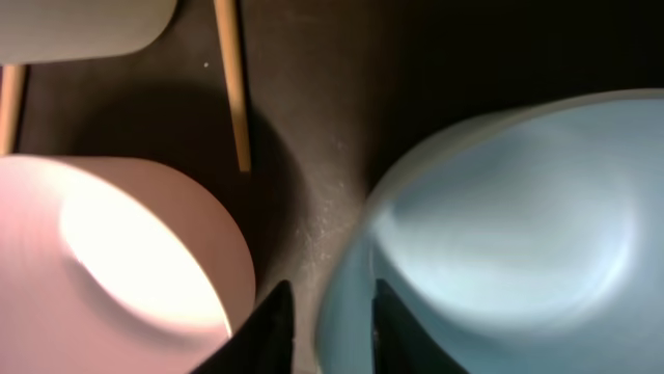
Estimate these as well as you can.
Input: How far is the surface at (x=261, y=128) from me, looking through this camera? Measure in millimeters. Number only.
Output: 128
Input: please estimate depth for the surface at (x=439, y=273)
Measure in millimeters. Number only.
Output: 121
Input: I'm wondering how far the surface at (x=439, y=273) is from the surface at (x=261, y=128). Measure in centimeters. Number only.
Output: 8
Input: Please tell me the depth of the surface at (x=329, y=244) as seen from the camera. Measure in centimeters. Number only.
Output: 14
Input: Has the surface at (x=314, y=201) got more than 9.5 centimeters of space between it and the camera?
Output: yep
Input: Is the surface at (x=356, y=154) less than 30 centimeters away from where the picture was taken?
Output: yep
